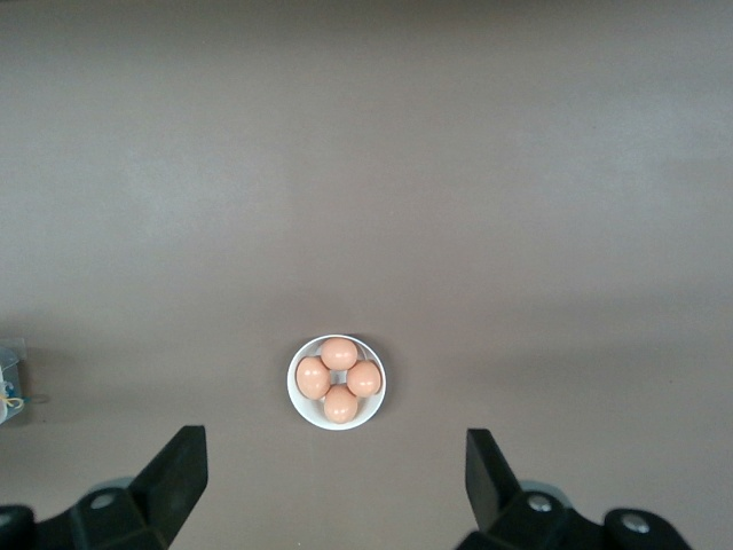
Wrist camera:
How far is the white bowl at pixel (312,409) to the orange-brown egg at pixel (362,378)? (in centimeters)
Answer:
8.0
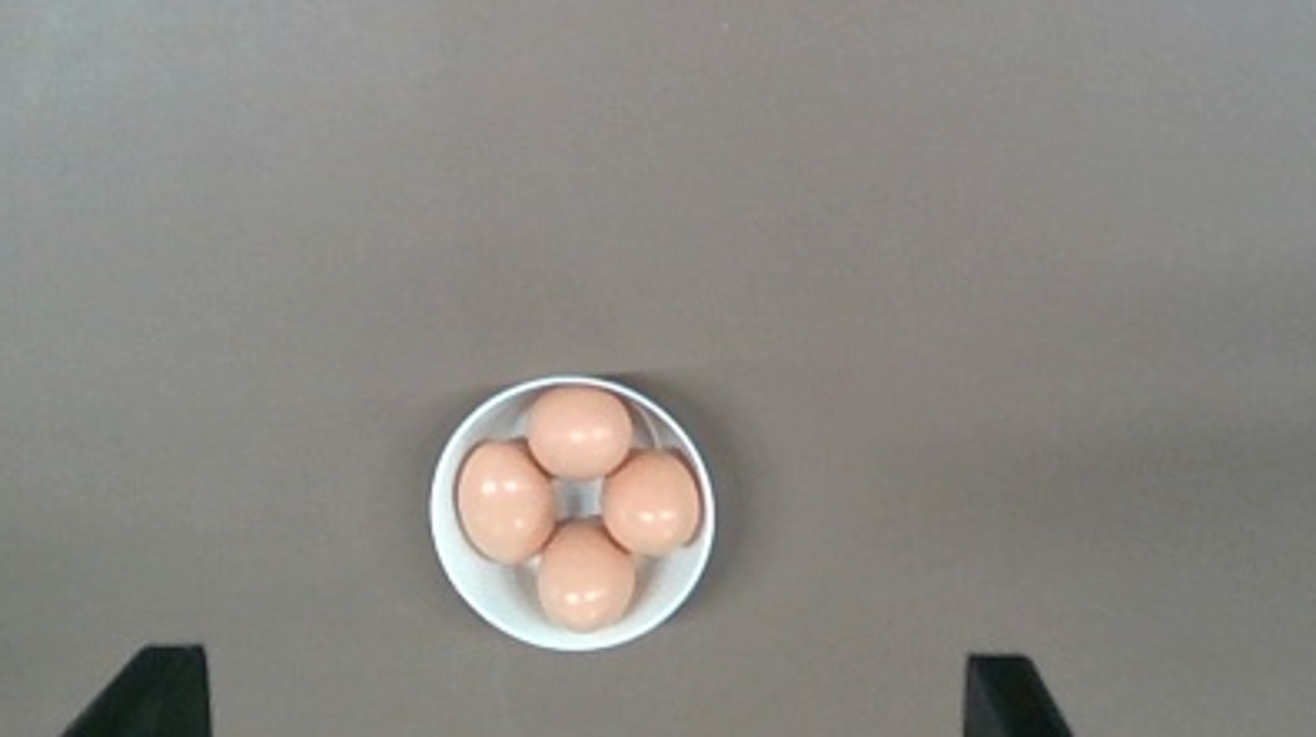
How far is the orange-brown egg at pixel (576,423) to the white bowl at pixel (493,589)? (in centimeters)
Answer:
8.7
